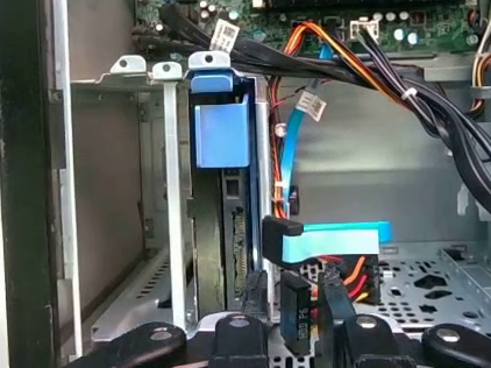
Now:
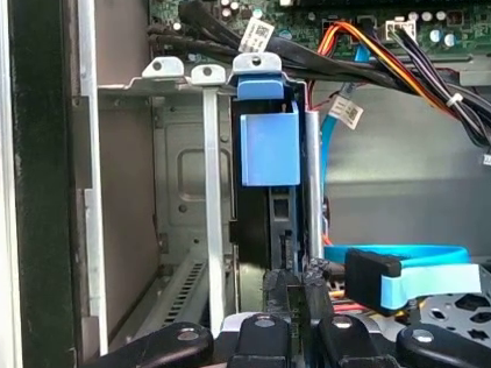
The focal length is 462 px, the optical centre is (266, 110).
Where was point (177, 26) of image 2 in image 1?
[159, 27]
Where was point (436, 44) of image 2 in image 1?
[401, 42]
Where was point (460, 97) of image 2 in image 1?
[414, 91]
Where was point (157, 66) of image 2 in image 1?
[123, 64]
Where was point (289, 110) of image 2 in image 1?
[240, 101]
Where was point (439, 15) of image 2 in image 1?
[402, 15]
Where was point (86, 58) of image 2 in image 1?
[61, 57]
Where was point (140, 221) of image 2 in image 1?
[123, 206]
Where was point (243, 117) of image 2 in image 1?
[198, 107]
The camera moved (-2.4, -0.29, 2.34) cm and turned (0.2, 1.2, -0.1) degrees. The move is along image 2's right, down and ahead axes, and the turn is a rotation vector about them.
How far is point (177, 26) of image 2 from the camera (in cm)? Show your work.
Same point in image 1: (159, 27)
Lens distortion: small
Without the rotation = (159, 27) rotated by (-0.2, -1.2, 0.1) degrees = (149, 28)
Disparity in x = 149 − 177 = -28 px
Pixels from centre = 149 − 266 = -117 px
Depth = (focal length × move right − pixels from centre × move ahead) ÷ disparity = (462 × (-2.4) − (-117) × 2.34) ÷ (-28) = (-1108.8 − (-273.78)) ÷ (-28) = -835.02 ÷ (-28) = 29.8 cm
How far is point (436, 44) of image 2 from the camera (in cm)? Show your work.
Same point in image 1: (401, 42)
Lens distortion: small
Without the rotation = (401, 42) rotated by (-0.2, -1.2, 0.1) degrees = (391, 44)
Disparity in x = 391 − 436 = -45 px
Pixels from centre = 391 − 266 = 125 px
Depth = (focal length × move right − pixels from centre × move ahead) ÷ disparity = (462 × (-2.4) − 125 × 2.34) ÷ (-45) = (-1108.8 − 292.5) ÷ (-45) = -1401.3 ÷ (-45) = 31.1 cm
